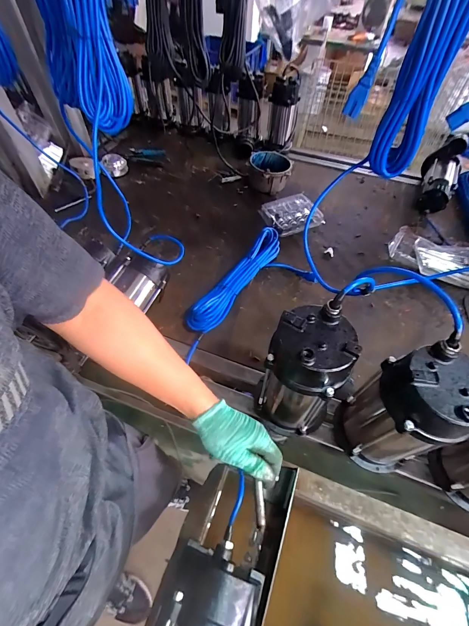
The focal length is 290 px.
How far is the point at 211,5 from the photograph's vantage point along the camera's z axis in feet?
2.412

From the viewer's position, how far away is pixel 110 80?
0.495m

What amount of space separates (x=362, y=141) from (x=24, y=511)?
9.084 feet

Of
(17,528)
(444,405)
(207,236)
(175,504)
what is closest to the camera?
(17,528)

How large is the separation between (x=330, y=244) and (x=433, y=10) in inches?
21.95

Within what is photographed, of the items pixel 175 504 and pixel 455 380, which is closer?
pixel 455 380

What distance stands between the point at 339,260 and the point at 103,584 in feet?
2.723

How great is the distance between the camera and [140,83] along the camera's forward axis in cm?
111.5

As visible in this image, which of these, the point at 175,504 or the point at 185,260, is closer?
the point at 185,260

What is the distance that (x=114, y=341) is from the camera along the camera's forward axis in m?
0.396

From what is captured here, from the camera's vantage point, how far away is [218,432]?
1.336 feet

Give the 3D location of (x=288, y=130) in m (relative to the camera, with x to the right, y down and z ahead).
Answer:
(0.205, -0.693, 1.116)

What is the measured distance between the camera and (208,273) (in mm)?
810

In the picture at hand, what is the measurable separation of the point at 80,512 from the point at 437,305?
842 millimetres

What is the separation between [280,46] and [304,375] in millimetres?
458

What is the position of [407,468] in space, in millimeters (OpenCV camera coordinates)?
(318, 286, 539)

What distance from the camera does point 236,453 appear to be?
15.87 inches

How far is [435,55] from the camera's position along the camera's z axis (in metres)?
0.382

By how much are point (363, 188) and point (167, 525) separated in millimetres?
1384

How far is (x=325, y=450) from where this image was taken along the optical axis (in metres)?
1.158

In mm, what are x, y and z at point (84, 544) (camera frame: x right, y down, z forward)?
(-155, 239, 303)

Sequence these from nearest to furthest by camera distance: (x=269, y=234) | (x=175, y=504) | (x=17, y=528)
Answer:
(x=17, y=528)
(x=269, y=234)
(x=175, y=504)

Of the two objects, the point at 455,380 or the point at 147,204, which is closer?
the point at 455,380
